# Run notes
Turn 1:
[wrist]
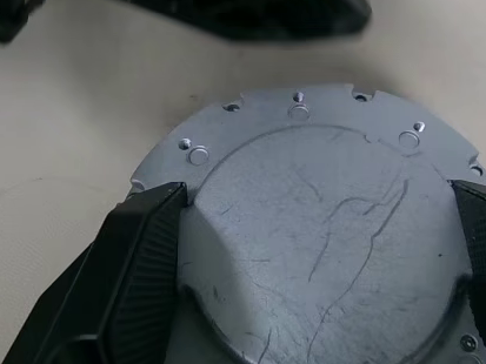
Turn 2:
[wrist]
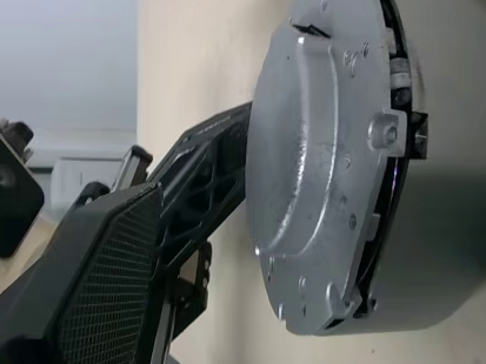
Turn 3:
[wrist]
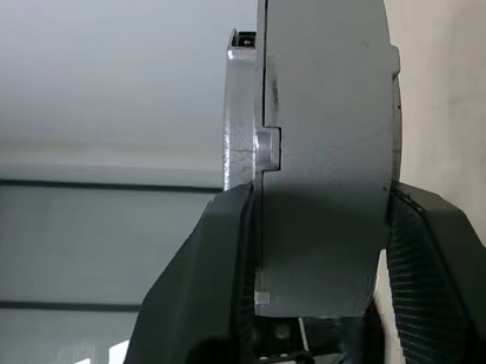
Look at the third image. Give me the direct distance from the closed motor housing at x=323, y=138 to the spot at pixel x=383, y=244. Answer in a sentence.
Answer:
The spot at pixel x=383, y=244 lies at a distance from the closed motor housing at x=323, y=138 of about 0.025 m.
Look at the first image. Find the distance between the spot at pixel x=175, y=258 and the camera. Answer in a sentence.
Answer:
From the lens, the spot at pixel x=175, y=258 is about 0.089 m away.
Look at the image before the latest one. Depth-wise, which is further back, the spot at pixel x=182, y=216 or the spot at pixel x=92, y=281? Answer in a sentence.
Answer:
Depth comparison of the spot at pixel x=182, y=216 and the spot at pixel x=92, y=281: the farther is the spot at pixel x=182, y=216.
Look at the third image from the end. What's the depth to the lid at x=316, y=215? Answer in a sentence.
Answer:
From where the picture was taken, the lid at x=316, y=215 is about 0.092 m away.
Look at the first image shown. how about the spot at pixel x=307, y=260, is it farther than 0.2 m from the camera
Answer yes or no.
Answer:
no
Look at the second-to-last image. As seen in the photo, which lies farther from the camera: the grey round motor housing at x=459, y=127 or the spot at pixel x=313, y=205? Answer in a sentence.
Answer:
For the grey round motor housing at x=459, y=127 versus the spot at pixel x=313, y=205, the deeper object is the spot at pixel x=313, y=205.
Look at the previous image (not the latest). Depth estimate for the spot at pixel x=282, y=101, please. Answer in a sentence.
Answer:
The distance from the camera to the spot at pixel x=282, y=101 is 0.106 m.
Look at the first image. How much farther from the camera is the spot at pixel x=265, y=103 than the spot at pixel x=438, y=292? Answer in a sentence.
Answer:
The spot at pixel x=265, y=103 is farther from the camera than the spot at pixel x=438, y=292 by 0.022 m.
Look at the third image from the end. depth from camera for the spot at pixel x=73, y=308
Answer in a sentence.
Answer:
The spot at pixel x=73, y=308 appears at a camera distance of 0.063 m.
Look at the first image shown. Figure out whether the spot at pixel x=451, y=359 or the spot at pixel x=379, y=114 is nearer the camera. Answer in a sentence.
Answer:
Comparing the spot at pixel x=379, y=114 and the spot at pixel x=451, y=359, the smaller distance from the camera belongs to the spot at pixel x=451, y=359.
